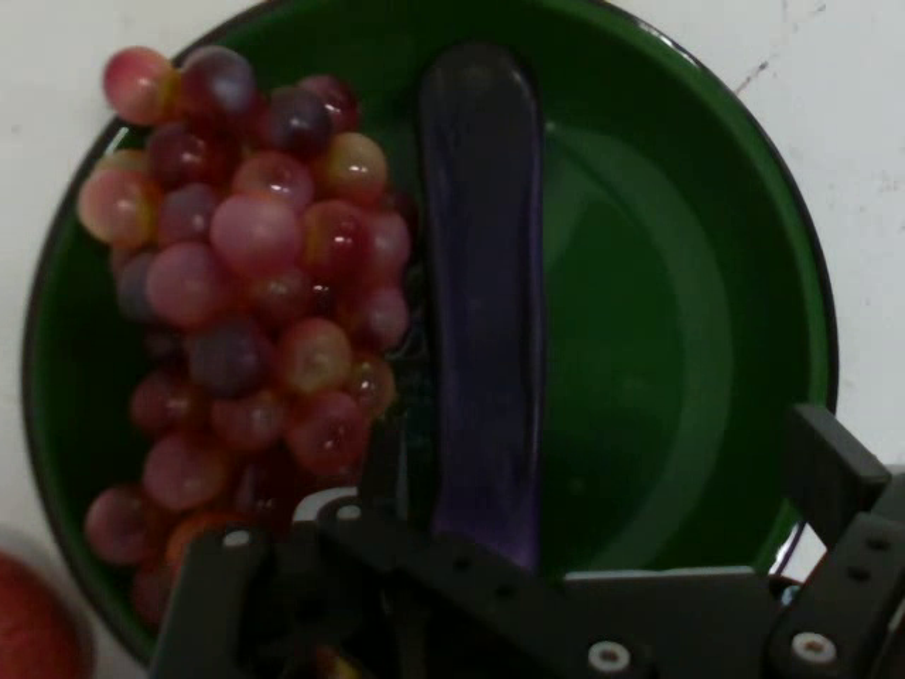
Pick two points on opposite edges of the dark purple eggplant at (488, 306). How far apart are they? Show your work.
Actual span ≈ 3.0 cm
Edge pixels: (434, 307), (543, 306)
Span in pixels = √((543 − 434)² + (307 − 306)²) = 109 px
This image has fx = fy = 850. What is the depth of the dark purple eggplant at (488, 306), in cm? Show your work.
Depth = focal length × actual span / span in pixels = 850 × 3.0 / 109 = 23.4 cm
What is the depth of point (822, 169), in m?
0.27
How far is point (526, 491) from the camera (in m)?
0.22
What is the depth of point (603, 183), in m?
0.26
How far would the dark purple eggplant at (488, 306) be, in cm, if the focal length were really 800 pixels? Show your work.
Depth = focal length × actual span / span in pixels = 800 × 3.0 / 109 = 22.0 cm
